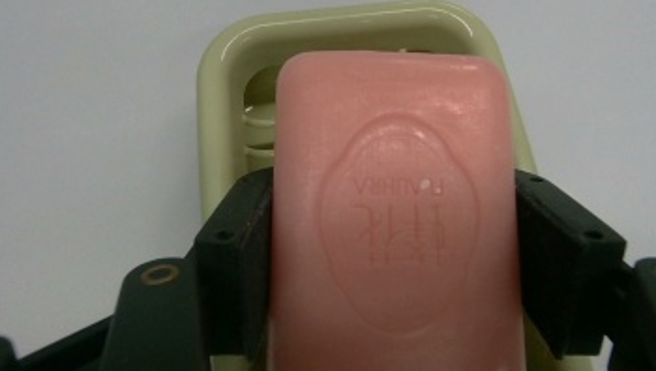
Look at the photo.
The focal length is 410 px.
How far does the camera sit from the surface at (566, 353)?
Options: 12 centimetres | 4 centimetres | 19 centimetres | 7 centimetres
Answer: 7 centimetres
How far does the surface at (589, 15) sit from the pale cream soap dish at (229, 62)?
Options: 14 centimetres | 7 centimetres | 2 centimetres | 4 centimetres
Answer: 14 centimetres
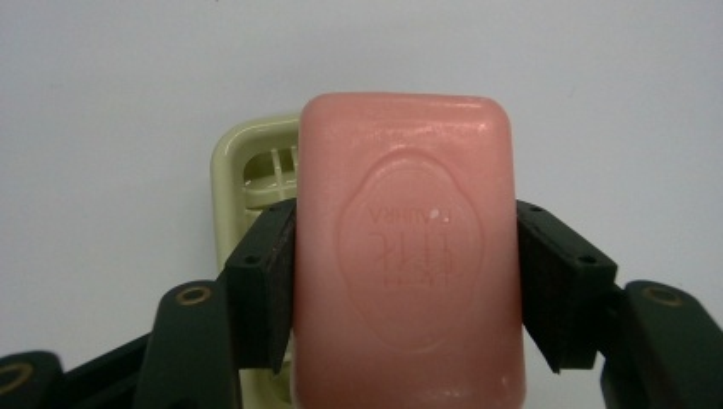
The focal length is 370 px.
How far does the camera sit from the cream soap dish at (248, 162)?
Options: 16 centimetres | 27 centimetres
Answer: 16 centimetres
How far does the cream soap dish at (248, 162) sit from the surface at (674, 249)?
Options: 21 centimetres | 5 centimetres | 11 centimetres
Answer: 21 centimetres
